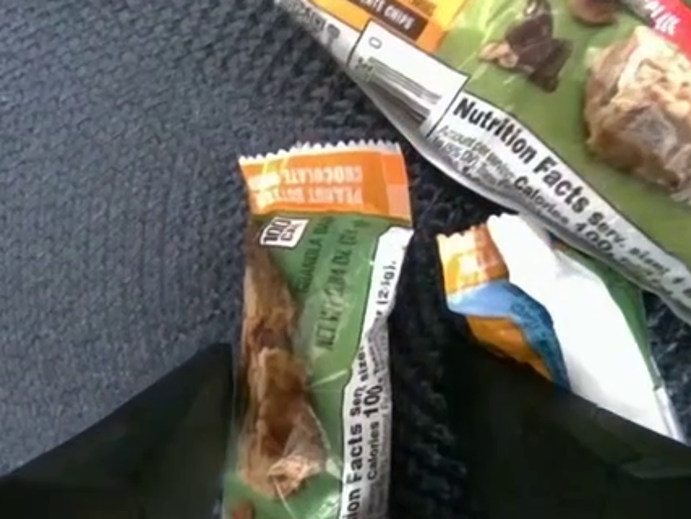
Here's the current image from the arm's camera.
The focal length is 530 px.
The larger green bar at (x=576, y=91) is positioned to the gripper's right.
